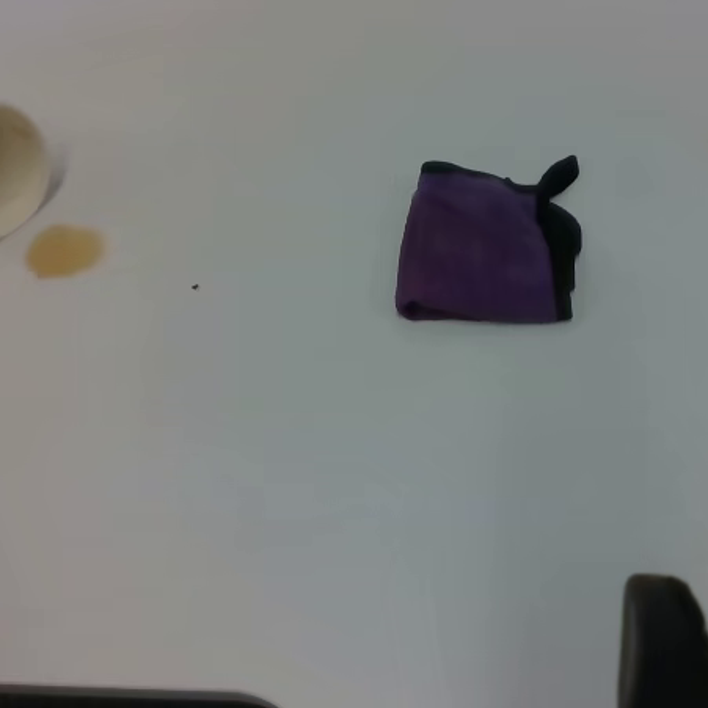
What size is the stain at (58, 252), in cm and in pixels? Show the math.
Actual size ~ 4.7 cm
Edges: (27, 252), (101, 252)
Size in the image = 101 - 27 = 74 px
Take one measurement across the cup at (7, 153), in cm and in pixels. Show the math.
Actual size ~ 8.5 cm
Edges: (7, 105), (7, 234)
Size in the image = 234 - 105 = 129 px
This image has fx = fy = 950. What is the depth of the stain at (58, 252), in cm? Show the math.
Distance from the camera = focal length * actual size / size in the image = 950 * 4.7 / 74 = 60.3 cm
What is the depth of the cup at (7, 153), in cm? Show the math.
Distance from the camera = focal length * actual size / size in the image = 950 * 8.5 / 129 = 62.6 cm
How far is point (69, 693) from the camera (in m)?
0.468
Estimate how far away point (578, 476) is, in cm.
53.5
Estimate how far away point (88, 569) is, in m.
0.503
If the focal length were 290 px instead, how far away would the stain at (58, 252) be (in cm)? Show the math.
Distance from the camera = focal length * actual size / size in the image = 290 * 4.7 / 74 = 18.4 cm
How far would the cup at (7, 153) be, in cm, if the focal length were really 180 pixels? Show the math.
Distance from the camera = focal length * actual size / size in the image = 180 * 8.5 / 129 = 11.9 cm
